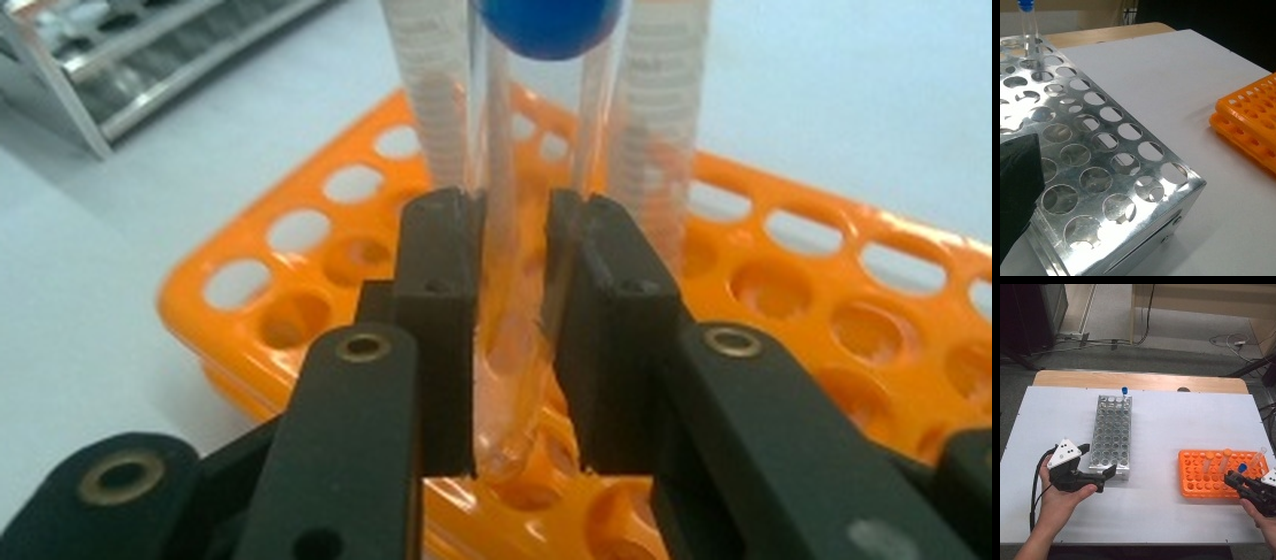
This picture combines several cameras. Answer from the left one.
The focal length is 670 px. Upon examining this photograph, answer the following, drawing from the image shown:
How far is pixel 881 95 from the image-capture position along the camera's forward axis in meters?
0.275

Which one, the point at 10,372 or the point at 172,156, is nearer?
the point at 10,372

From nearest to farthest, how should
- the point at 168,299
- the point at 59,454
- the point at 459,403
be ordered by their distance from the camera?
the point at 459,403 → the point at 168,299 → the point at 59,454

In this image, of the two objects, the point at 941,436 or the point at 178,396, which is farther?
the point at 178,396

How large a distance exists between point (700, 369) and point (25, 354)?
0.232 meters

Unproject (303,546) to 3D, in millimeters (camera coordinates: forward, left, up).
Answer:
(50, 14, -20)

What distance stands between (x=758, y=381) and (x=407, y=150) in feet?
0.513

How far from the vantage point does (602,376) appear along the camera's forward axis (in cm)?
8.0

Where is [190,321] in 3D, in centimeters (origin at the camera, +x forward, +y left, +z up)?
(16.0, 7.5, -1.0)

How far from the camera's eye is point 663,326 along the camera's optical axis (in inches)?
3.08

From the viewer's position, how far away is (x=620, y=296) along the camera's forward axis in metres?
0.075

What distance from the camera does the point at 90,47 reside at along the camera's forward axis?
261 mm

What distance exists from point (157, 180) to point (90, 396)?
0.344 feet

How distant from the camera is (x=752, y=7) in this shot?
1.080 feet

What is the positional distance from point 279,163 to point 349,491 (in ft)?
0.796

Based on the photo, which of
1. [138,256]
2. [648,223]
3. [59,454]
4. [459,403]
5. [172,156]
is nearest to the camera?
[459,403]

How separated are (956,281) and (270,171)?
0.766 feet

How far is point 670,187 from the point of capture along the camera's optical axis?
0.375ft

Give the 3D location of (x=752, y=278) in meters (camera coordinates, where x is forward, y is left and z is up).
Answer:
(0.161, -0.061, 0.001)

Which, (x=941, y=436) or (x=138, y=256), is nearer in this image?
(x=941, y=436)

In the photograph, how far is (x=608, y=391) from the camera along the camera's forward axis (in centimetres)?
8.1

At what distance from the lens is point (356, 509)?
2.05 inches

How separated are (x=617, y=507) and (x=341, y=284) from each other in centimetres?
8.3
